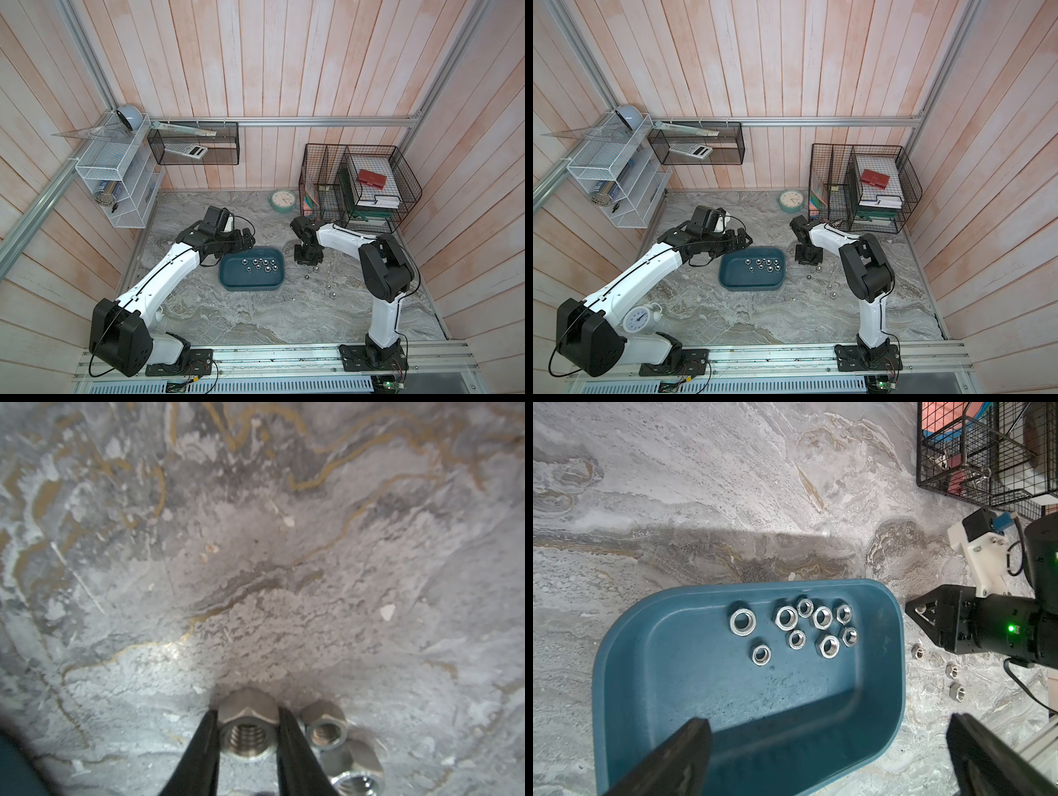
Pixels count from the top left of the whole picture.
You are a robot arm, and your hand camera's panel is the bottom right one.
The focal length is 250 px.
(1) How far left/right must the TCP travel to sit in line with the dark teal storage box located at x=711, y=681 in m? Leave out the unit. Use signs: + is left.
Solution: +0.107
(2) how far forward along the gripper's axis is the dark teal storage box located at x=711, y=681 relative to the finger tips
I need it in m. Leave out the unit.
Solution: 0.102
